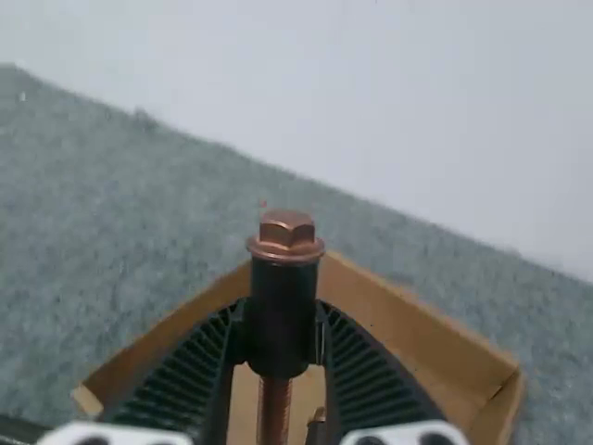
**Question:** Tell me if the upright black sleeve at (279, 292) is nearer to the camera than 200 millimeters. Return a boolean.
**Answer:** True

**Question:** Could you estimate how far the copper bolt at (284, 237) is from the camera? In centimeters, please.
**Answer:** Roughly 10.9 centimeters.

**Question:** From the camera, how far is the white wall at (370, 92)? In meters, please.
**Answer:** 0.383 meters.

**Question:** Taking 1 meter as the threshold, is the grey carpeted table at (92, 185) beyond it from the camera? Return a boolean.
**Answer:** False

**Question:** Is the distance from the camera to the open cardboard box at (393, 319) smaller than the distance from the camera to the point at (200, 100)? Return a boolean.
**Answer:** True

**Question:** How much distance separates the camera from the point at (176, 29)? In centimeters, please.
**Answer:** 43.6 centimeters or so.

